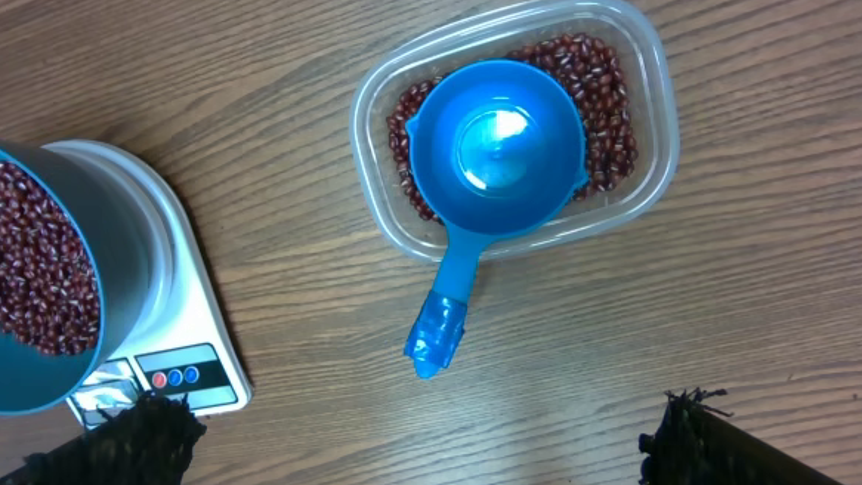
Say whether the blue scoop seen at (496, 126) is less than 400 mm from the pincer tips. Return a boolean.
True
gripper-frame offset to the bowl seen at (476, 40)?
Right: 23 mm, up: 66 mm, forward: 183 mm
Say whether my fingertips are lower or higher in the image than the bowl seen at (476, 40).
Lower
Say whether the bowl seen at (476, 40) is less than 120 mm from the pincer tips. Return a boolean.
False
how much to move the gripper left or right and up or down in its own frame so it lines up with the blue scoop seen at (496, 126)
Right: 36 mm, up: 23 mm
